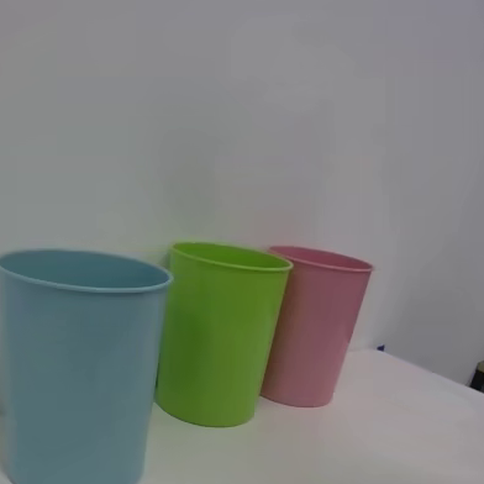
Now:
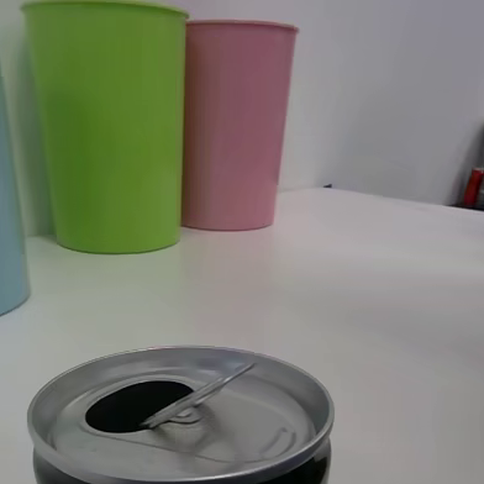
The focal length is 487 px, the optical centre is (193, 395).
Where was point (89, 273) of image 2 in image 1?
[188, 448]
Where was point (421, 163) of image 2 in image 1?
[468, 326]
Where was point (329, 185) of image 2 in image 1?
[382, 347]
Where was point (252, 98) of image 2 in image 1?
[331, 316]
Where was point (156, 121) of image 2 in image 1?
[256, 339]
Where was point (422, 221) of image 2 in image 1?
[461, 410]
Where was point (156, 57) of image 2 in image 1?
[265, 299]
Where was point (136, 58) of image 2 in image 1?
[250, 301]
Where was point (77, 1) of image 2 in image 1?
[216, 265]
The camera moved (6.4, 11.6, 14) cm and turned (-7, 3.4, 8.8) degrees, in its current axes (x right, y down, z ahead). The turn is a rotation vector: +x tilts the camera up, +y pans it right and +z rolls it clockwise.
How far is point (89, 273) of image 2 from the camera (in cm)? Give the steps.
Match in image 1: (188, 448)
Lens distortion: small
With the camera's turn undone = (188, 448) rotated by (7, -3.4, -8.8) degrees = (163, 391)
Disparity in y = 391 - 273 = 118 px
Pixels from centre = 391 - 395 = -4 px
Depth = (focal length * move down - pixels from centre * move ahead) / disparity = (487 * 11.6 - (-4) * 14) / 118 = (5649.2 - (-56)) / 118 = 5705.2 / 118 = 48.3 cm
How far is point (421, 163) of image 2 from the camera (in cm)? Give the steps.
Match in image 1: (468, 326)
Lens distortion: small
With the camera's turn undone = (468, 326) rotated by (7, -3.4, -8.8) degrees = (421, 228)
Disparity in y = 228 - 163 = 65 px
Pixels from centre = 228 - 395 = -167 px
Depth = (focal length * move down - pixels from centre * move ahead) / disparity = (487 * 11.6 - (-167) * 14) / 65 = (5649.2 - (-2338)) / 65 = 7987.2 / 65 = 122.9 cm
